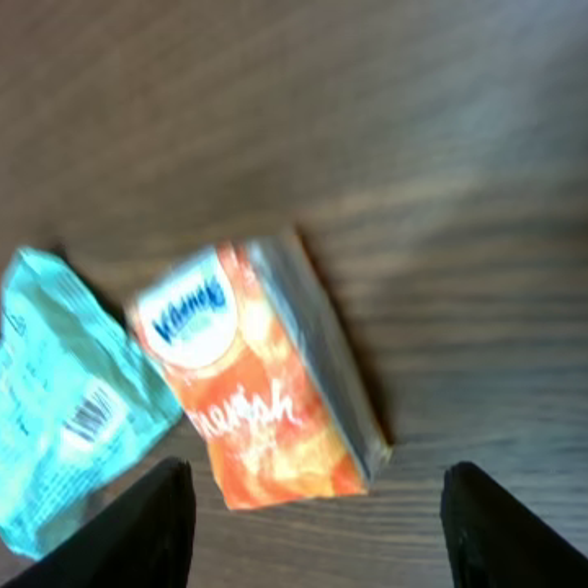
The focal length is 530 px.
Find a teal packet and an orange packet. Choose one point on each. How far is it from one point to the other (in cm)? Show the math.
Teal packet: at (75, 409), depth ≈ 18.6 cm
Orange packet: at (236, 325), depth ≈ 14.0 cm
Offset across the image ≈ 7.2 cm
Depth offset = 18.6 - 14.0 = 4.6 cm
Straight-line distance = sqrt(offset across the image^2 + depth offset^2) = sqrt(7.2^2 + 4.6^2) = 8.5 cm
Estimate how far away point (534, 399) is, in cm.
13.5
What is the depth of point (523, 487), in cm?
14.4
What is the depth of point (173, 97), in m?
0.15
